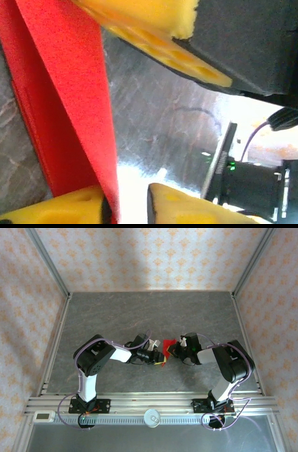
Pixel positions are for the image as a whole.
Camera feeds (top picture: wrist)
How far back from the lens is the spot at <110, 209>, in cm? -> 8.4 cm
how far past the spot at <16, 42> is the spot at <126, 182>, depth-wise
Give it in cm. -> 7.2 cm
Find the depth of the sheet near <62, 92>. Give it in cm. -> 7.3 cm
